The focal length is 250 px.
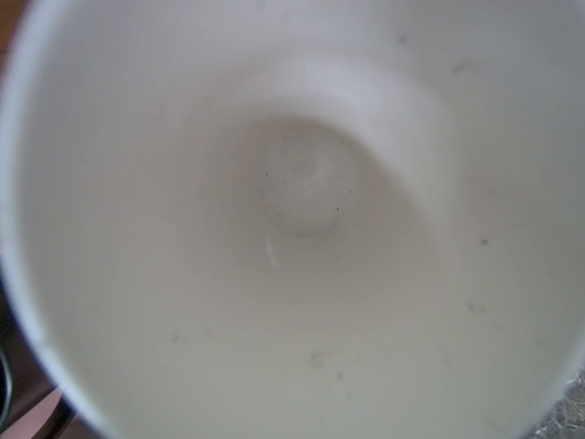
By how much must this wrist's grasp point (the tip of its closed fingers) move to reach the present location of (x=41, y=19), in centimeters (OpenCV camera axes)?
(-3.8, -7.4, -6.0)

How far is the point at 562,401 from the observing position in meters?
0.225

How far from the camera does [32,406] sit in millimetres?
137

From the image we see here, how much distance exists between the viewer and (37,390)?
133mm

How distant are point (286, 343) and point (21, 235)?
4.6 cm

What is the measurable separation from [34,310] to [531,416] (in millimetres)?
71

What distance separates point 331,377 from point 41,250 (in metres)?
0.053

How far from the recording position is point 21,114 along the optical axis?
0.118 ft

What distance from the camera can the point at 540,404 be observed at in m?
0.034

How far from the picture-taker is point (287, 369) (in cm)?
5.0

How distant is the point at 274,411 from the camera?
0.063 m

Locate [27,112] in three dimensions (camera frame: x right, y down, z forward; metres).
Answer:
(-0.036, -0.014, 0.036)

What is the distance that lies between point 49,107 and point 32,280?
2.3 centimetres

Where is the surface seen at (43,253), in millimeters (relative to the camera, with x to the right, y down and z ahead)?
(-35, 5, 38)

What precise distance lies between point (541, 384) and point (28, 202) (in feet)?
0.257

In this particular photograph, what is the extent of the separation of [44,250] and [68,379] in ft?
0.056

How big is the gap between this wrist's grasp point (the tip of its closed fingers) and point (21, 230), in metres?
0.087

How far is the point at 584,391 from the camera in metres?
0.225

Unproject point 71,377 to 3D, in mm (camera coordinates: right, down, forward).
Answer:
(-29, 20, 35)

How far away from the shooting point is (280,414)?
0.204 ft
